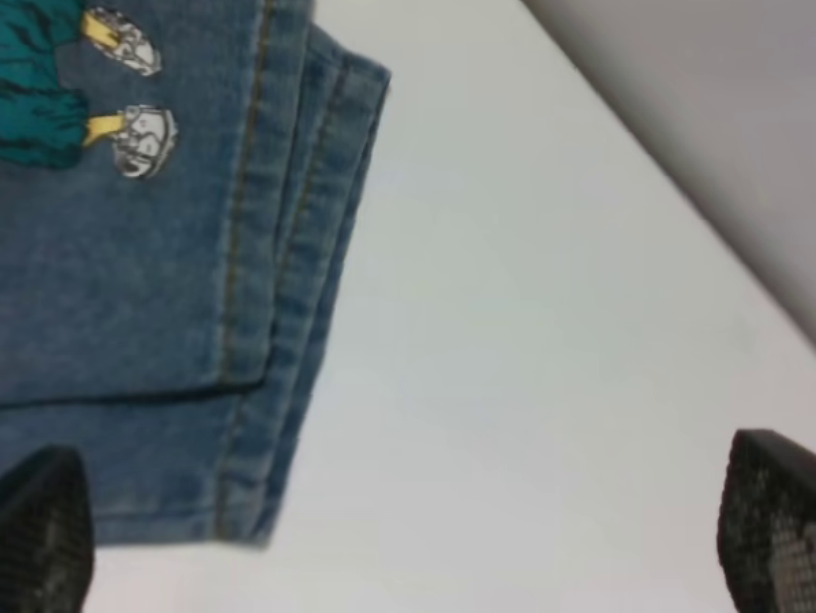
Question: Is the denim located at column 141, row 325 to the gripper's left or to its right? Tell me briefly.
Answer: Easy: left.

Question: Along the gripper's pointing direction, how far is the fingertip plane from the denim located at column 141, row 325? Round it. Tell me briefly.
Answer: Something like 14 centimetres.

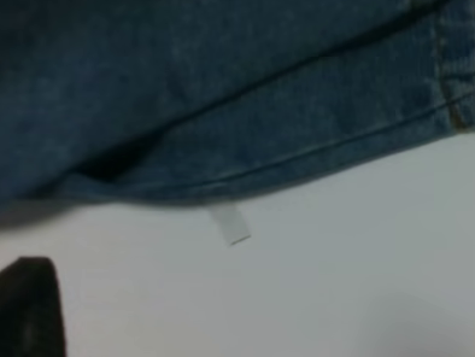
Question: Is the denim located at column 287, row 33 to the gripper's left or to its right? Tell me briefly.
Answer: Easy: left.

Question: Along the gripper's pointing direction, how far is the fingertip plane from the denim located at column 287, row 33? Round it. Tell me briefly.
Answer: Something like 18 centimetres.

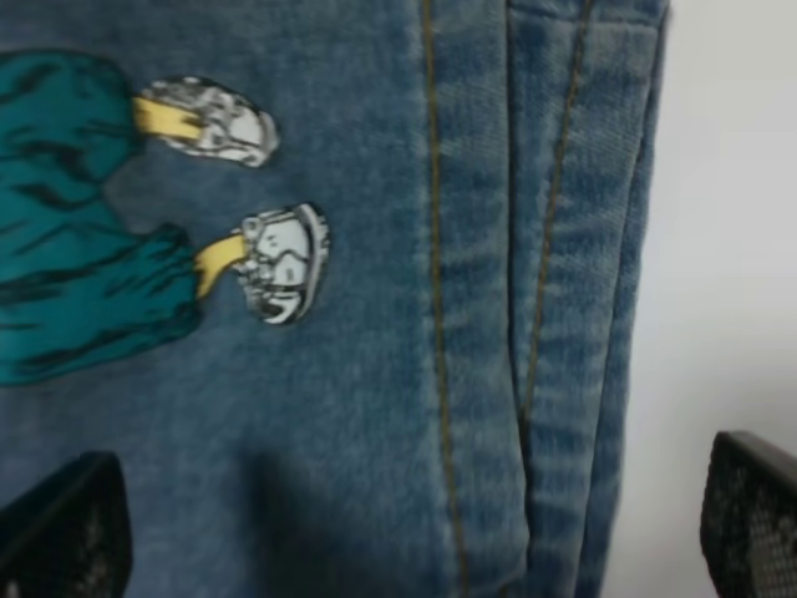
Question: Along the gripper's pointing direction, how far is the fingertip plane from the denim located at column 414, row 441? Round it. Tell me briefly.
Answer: Something like 4 centimetres.

